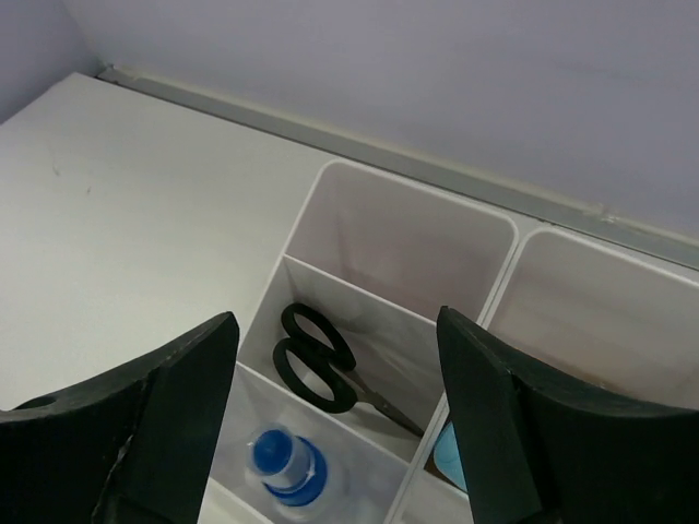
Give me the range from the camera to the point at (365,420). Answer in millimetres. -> 264 mm
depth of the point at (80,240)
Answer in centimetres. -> 37.5 cm
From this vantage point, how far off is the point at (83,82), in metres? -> 0.517 m
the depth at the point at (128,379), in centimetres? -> 8.8 cm
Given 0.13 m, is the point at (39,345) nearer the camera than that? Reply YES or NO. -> NO
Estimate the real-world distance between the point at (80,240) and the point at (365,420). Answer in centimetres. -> 29.5 cm
